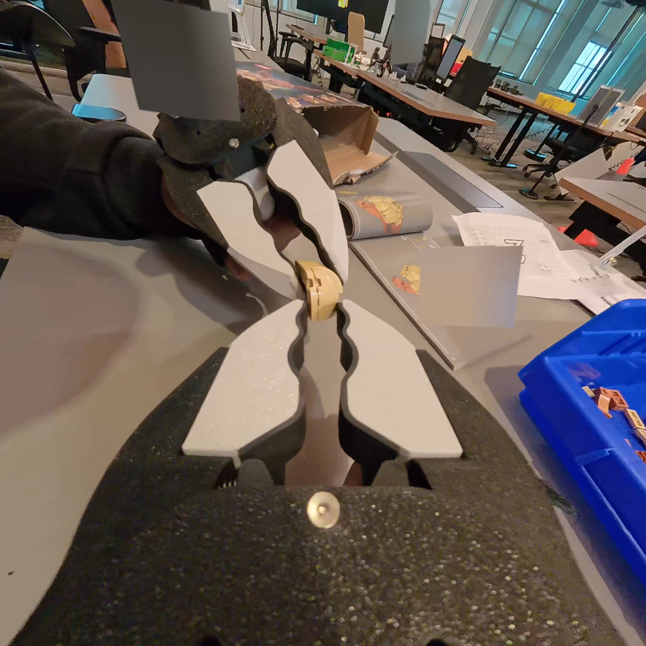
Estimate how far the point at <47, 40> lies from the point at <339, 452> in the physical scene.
666 mm
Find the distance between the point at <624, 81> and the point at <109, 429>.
That's roughly 7897 mm.
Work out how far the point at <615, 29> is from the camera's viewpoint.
Close to 4513 mm.
